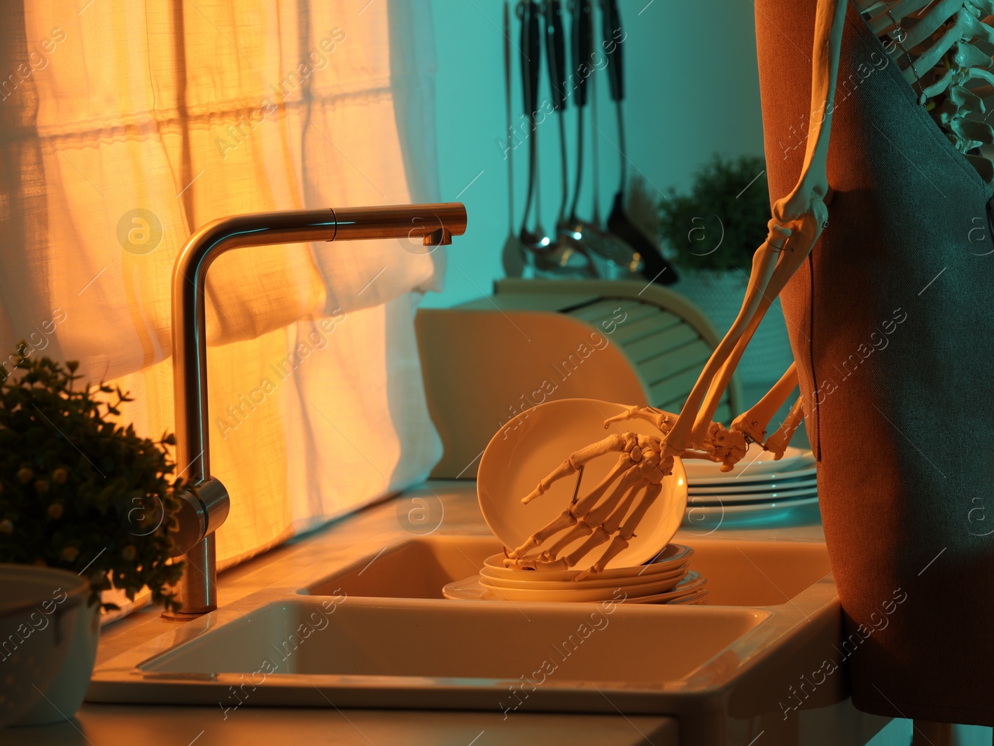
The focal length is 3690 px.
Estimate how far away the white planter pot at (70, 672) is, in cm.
280.6
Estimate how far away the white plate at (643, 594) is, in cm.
320.3
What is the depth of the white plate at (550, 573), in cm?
318.1
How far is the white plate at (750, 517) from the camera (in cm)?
350.7
